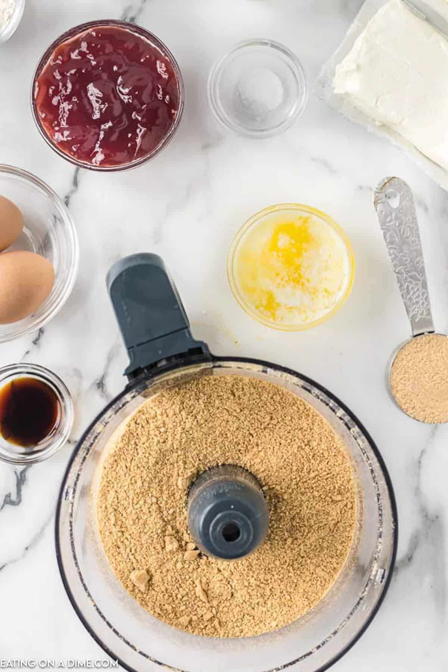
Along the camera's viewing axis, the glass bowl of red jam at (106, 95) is 0.665 meters out.
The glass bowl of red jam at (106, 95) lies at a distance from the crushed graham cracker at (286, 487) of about 0.273 meters.
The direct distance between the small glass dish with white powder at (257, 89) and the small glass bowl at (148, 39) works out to 0.085 meters.
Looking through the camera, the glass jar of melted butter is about 0.693 meters away.
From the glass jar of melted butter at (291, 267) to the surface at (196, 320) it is 0.073 meters.
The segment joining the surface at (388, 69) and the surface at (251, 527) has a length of 0.307 meters.
